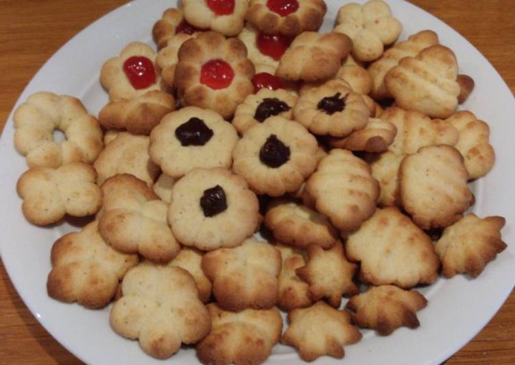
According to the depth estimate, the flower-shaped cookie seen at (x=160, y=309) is 0.380 m from the camera.
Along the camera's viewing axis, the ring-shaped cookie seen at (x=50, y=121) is 0.435 m out.
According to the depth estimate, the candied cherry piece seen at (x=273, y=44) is 0.464 m from the camera.
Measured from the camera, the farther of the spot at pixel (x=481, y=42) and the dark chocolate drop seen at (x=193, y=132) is the spot at pixel (x=481, y=42).
